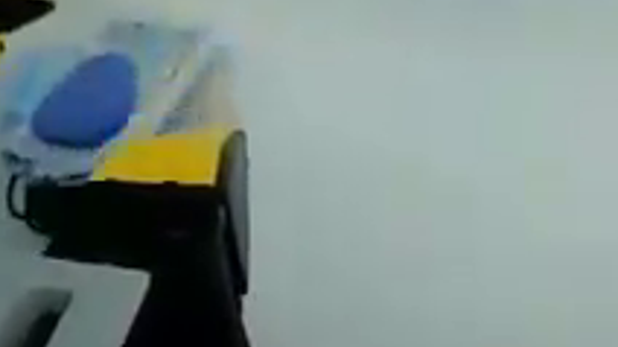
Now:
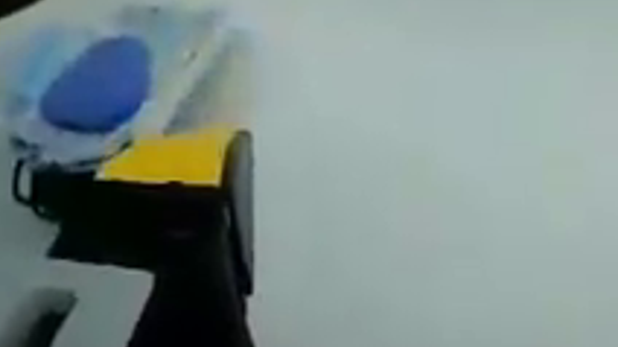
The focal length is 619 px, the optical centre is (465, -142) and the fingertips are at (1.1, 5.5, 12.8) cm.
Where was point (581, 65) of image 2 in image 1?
[550, 76]
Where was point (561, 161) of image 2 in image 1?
[534, 169]
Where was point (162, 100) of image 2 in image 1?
[149, 114]
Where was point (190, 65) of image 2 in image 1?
[174, 81]
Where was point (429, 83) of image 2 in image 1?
[404, 94]
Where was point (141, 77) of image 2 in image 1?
[128, 92]
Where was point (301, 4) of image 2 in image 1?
[284, 18]
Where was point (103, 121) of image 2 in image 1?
[91, 136]
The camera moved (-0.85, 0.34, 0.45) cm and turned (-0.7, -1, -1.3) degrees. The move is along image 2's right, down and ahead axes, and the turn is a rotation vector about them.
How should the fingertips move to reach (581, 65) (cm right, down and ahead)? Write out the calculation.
Match in image 1: (550, 76)
Lens distortion: small
Corrected for the turn = (550, 76) rotated by (0.7, 1, 1.3) degrees = (556, 70)
Shift in x = 556 - 581 = -25 px
Pixels from centre = 556 - 465 = 91 px
Depth = (focal length * move right - pixels from centre * move ahead) / shift = (619 * (-0.85) - 91 * 0.45) / (-25) = (-526.15 - 40.95) / (-25) = -567.1 / (-25) = 22.7 cm
Right of the camera ~ 4.5 cm
Down from the camera ~ 8.0 cm
Offset = (right, down, depth) - fingertips = (4.5, 8.0, 22.7) - (1.1, 5.5, 12.8) = (3.4, 2.5, 9.9) cm
Is that point where the fingertips would close? no
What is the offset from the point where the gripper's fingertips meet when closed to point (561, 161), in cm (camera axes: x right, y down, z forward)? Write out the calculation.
Match in image 1: (534, 169)
Lens distortion: too large to triangulate
Depth ~ 19.4 cm
Right of the camera ~ 3.3 cm
Down from the camera ~ 10.5 cm
Offset = (right, down, depth) - fingertips = (3.3, 10.5, 19.4) - (1.1, 5.5, 12.8) = (2.2, 5.0, 6.6) cm
Is that point where the fingertips would close? no
